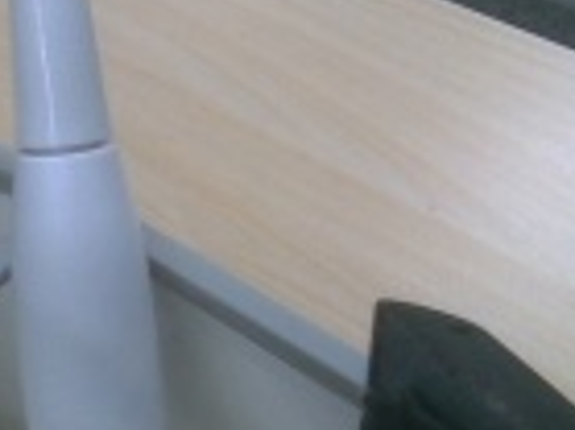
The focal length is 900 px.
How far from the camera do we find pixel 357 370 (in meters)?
0.146

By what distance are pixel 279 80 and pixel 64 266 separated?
0.242 metres

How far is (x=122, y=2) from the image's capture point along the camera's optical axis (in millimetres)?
393

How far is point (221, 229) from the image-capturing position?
0.312 meters

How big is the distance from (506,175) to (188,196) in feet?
0.376

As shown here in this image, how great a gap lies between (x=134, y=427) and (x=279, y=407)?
2.6 cm

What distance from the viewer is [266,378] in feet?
0.510

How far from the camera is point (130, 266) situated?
143 millimetres

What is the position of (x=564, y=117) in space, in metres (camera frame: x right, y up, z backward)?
(0.100, 0.035, -0.374)

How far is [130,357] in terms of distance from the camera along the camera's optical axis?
144 mm

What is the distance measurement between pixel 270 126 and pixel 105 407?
21.9cm

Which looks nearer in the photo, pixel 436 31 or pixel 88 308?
pixel 88 308

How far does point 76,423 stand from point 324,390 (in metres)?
0.041

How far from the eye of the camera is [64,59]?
0.134 meters

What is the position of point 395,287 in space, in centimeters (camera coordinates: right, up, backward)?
(3.3, -2.4, -30.6)

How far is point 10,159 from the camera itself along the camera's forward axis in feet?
0.545

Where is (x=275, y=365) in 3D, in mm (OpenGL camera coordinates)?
(-2, -26, -153)

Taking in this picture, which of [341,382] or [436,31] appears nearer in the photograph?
[341,382]

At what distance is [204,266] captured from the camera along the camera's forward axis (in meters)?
0.156

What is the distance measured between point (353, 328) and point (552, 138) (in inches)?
4.81
